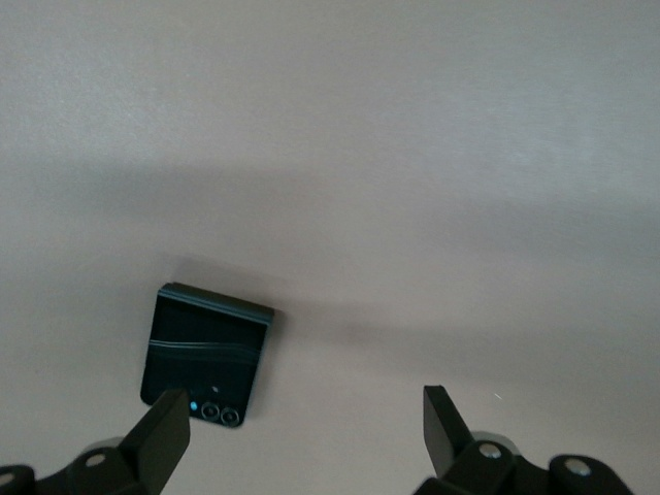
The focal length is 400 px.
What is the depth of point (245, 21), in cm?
21.8
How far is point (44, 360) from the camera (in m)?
0.27
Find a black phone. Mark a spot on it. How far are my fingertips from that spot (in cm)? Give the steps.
Where the fingertips would meet: at (306, 394), depth ≈ 16.4 cm
Black phone: at (205, 356), depth ≈ 24.7 cm
Forward = object depth - fingertip depth = 24.7 - 16.4 = 8.3 cm
Right of the fingertips ≈ -6.8 cm
Down from the fingertips ≈ 0.7 cm
Distance = sqrt(forward^2 + right^2 + down^2) = sqrt(8.3^2 + (-6.8)^2 + 0.7^2) = 10.8 cm
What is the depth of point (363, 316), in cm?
25.2
